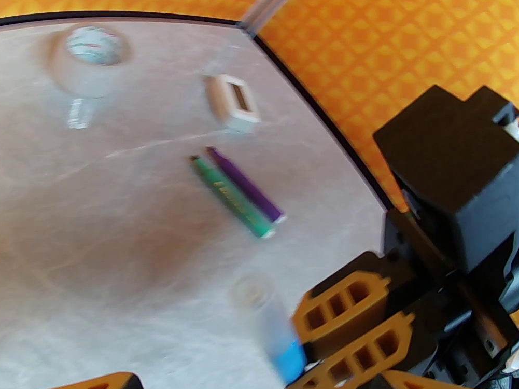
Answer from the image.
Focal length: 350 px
Suppose the picture is rotated 270 degrees clockwise. Is the tape roll located at (92,72) then in the bottom or top half?
bottom
A gripper sweeps horizontally across the image from the left edge to the right edge. Which does it pass first, the tape roll located at (92,72) or the purple pen located at (225,165)?
the tape roll
If the photo were rotated 90 degrees clockwise, which would be further right: the tape roll located at (92,72) or the purple pen located at (225,165)?
the tape roll
